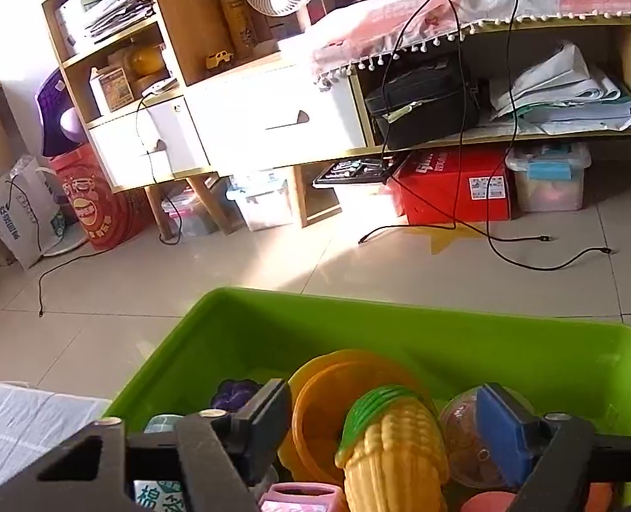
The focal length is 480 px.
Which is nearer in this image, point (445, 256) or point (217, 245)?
point (445, 256)

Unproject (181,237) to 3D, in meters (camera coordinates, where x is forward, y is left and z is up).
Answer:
(1.351, 0.388, 0.056)

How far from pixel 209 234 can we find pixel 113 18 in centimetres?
64.0

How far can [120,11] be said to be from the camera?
36.98 inches

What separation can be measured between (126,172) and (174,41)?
41.2 cm

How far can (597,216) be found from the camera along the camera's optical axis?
0.859 metres

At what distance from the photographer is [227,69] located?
3.482 feet

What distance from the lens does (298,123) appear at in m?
0.988

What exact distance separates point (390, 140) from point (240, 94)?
1.131 feet

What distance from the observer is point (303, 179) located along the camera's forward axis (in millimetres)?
1133

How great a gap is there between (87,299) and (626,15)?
144.9 cm

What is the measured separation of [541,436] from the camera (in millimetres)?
85

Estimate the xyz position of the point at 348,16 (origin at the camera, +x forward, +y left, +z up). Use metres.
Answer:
(0.937, -0.056, 0.513)

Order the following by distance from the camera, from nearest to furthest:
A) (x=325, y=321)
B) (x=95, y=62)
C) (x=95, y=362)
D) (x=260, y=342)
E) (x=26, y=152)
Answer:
1. (x=325, y=321)
2. (x=260, y=342)
3. (x=95, y=362)
4. (x=95, y=62)
5. (x=26, y=152)

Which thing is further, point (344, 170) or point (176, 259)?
point (176, 259)

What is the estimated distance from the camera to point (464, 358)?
0.227 meters

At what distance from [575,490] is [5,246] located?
7.039 ft

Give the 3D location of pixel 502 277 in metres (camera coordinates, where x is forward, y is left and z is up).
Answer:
(0.820, -0.335, -0.037)

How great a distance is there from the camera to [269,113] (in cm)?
99.5

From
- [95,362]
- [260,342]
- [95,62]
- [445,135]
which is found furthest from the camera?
[95,62]

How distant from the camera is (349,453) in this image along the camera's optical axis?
0.582 feet

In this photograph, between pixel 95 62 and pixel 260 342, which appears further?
pixel 95 62

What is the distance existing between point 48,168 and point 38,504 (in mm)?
1945
